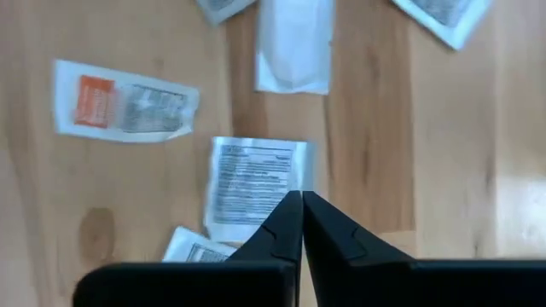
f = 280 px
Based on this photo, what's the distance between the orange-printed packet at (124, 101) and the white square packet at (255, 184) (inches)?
The 3D distance between the orange-printed packet at (124, 101) and the white square packet at (255, 184) comes to 2.8 inches.
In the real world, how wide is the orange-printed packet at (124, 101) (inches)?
To grasp the orange-printed packet at (124, 101), the gripper must open about 1.2 inches.
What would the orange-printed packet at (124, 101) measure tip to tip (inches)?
The span of the orange-printed packet at (124, 101) along its longest direction is 2.4 inches.
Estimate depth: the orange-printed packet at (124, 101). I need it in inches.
Seen from the camera, the orange-printed packet at (124, 101) lies at a depth of 4.9 inches.
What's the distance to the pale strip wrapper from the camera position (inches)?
Looking through the camera, the pale strip wrapper is about 5.0 inches away.
